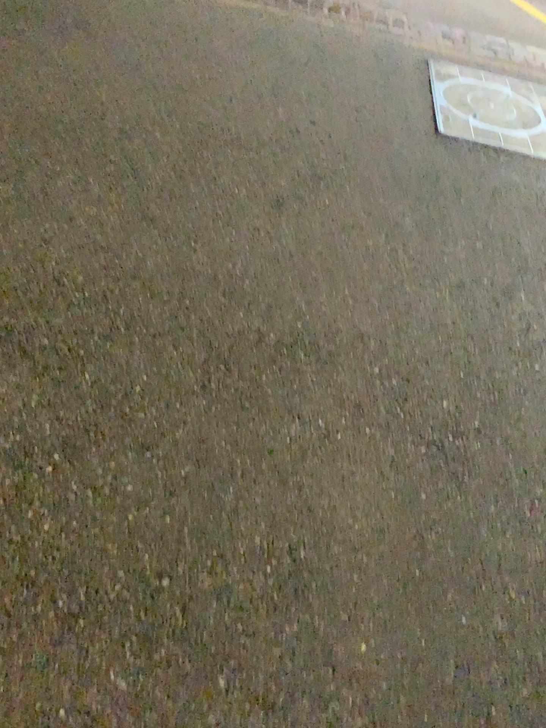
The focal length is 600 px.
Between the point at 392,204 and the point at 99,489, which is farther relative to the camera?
the point at 392,204

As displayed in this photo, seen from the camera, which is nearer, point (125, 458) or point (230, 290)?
point (125, 458)

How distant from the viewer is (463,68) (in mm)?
4207

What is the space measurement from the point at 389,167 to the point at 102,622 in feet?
8.18

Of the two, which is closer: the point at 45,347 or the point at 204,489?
the point at 204,489

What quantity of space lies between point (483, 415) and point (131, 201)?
157cm

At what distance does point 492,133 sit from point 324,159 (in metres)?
1.19

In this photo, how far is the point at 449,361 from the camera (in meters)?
2.12

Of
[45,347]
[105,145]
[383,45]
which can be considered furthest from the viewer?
[383,45]

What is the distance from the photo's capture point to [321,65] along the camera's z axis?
12.6ft

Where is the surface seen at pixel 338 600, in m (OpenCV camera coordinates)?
(0.16, 0.59, 1.46)

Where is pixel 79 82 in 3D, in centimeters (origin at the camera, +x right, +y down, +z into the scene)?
(-98, -140, 308)

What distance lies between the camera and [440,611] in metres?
1.48

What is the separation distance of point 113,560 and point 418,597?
0.75 m

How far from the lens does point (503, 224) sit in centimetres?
285

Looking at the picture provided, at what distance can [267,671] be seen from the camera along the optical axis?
131 cm

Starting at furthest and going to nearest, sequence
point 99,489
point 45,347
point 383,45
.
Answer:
point 383,45
point 45,347
point 99,489

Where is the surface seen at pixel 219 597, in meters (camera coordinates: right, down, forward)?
(-0.12, 0.56, 1.41)

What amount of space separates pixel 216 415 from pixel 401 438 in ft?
1.87

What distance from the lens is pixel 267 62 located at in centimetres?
373

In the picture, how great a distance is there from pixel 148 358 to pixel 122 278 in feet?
1.27

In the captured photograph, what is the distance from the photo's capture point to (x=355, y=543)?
157 centimetres

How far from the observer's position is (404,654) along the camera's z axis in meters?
1.39
